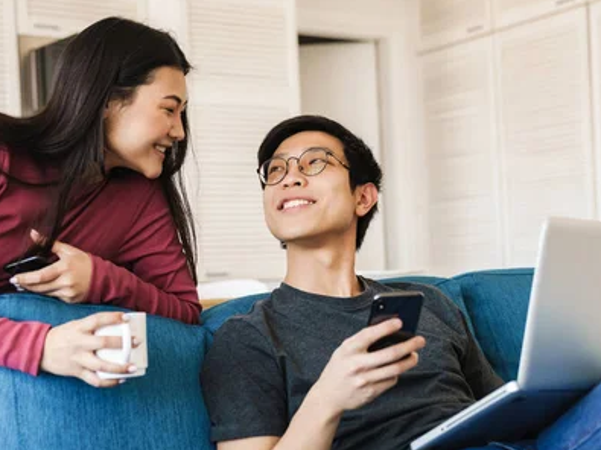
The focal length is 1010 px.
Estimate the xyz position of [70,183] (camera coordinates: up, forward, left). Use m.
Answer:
(0.07, 1.77, 0.40)

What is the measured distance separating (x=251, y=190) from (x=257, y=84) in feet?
1.83

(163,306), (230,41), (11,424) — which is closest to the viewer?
(11,424)

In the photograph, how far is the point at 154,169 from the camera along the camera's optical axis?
1.90 meters

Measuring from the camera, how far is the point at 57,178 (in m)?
1.78

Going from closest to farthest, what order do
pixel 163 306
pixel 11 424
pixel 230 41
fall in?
pixel 11 424
pixel 163 306
pixel 230 41

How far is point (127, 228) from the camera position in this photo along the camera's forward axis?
6.29ft

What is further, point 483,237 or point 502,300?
point 483,237

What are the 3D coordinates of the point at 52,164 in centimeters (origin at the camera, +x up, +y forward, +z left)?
(11, 180, 44)

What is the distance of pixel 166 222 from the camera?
1965 millimetres

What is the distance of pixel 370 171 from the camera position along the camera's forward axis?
6.88 feet

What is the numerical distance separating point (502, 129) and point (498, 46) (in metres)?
0.47

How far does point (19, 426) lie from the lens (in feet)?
4.87

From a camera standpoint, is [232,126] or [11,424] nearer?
[11,424]

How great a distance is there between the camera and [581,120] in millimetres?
5327

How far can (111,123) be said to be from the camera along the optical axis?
1.83 meters

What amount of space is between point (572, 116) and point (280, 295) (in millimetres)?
3870

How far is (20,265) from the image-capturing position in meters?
1.64

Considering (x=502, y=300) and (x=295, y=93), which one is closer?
(x=502, y=300)

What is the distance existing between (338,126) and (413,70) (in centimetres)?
441

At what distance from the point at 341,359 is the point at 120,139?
2.19 feet

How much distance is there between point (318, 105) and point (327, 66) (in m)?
0.25

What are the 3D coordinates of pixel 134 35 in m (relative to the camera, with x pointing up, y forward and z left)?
(0.34, 1.85, 0.30)
